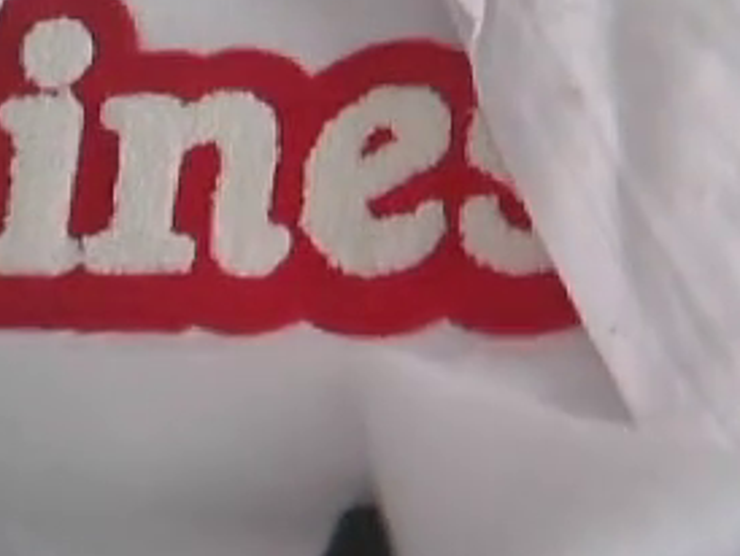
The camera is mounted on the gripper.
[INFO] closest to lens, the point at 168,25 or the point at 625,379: The point at 625,379
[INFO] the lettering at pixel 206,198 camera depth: 0.30 meters
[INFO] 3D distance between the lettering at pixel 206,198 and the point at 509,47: 0.08 meters
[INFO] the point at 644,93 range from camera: 0.27 meters
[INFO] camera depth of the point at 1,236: 0.32 meters
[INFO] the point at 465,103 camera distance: 0.29 meters
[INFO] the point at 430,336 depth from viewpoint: 0.28 meters
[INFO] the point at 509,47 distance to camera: 0.28 meters
